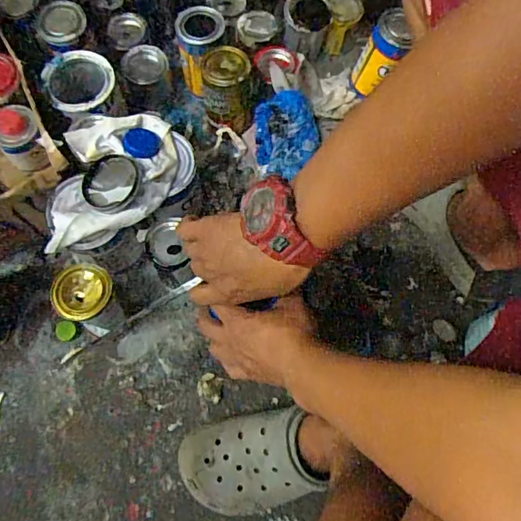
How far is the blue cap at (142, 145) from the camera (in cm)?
63.8
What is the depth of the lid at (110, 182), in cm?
61.7
